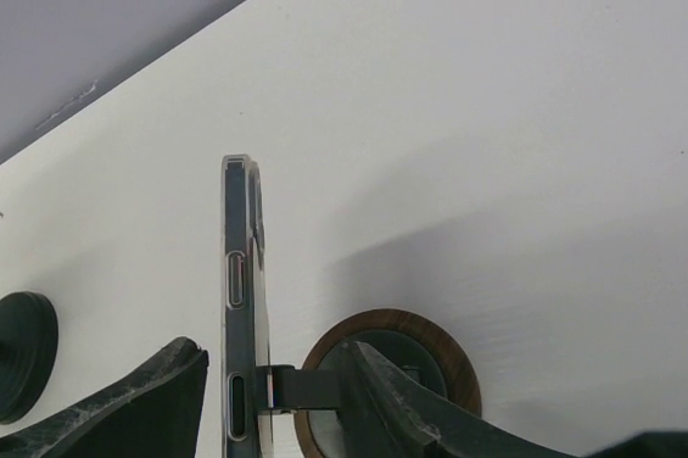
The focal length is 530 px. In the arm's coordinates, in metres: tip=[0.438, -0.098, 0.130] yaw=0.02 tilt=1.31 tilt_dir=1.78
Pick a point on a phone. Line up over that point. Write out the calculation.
Phone: at (240, 367)
Spot straight below the gripper: (418, 410)
Gap right in the picture ≈ -0.012 m
Gap up in the picture ≈ -0.002 m
Picture right, in the arm's axes = (cos(yaw), sin(yaw)) = (cos(0.02), sin(0.02)) = (1.000, 0.020)
Picture up, in the arm's axes = (-sin(yaw), cos(yaw)) = (-0.020, 1.000)
Move = gap right × picture right + gap up × picture up = -0.012 × (1.000, 0.020) + (-0.002) × (-0.020, 1.000) = (-0.012, -0.002) m
New position = tip + move = (0.438, -0.098) + (-0.012, -0.002) = (0.426, -0.100) m
Length of the move = √((-0.012)² + (-0.002)²) = 0.012 m
Already lined up (within 0.02 m)? 0.012 < 0.02, so yes
